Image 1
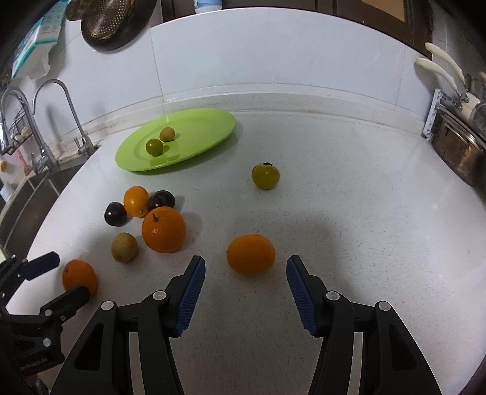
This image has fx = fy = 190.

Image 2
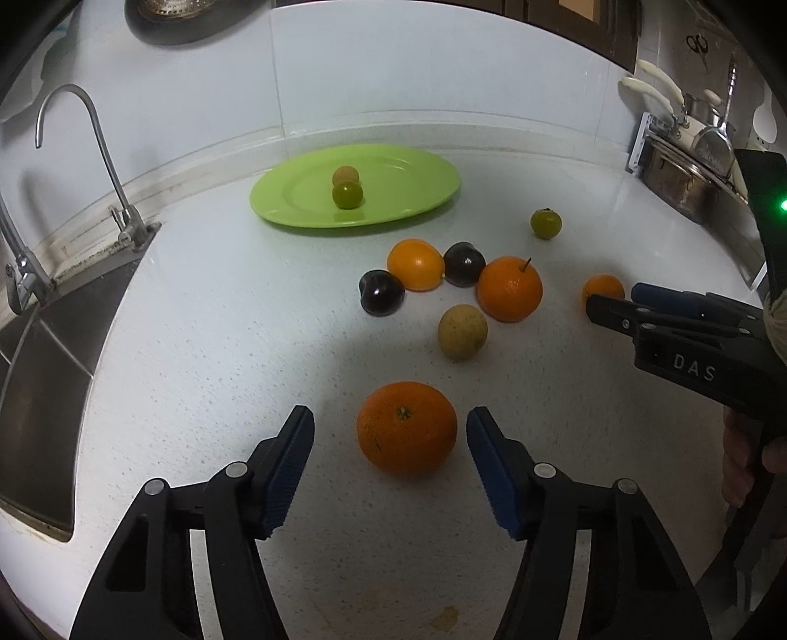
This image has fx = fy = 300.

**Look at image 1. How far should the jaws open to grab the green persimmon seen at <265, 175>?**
3.0 centimetres

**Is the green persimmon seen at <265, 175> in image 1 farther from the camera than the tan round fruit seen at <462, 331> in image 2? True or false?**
true

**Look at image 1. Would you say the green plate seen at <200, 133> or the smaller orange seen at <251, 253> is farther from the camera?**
the green plate

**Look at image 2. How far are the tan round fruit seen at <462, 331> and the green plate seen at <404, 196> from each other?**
18.1 centimetres

